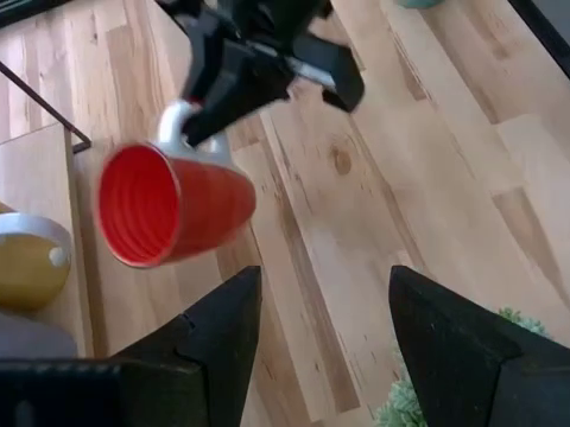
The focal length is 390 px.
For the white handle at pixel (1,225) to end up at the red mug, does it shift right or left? Right
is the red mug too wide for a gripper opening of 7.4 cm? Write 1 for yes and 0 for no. 1
